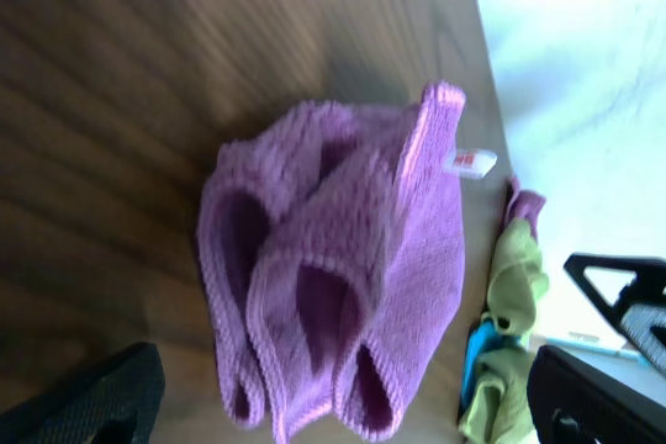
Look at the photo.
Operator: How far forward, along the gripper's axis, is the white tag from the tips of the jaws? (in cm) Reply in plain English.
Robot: I'd say 9.3 centimeters.
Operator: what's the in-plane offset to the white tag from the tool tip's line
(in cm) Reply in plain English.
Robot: 5.3 centimeters right and 1.9 centimeters up should do it.
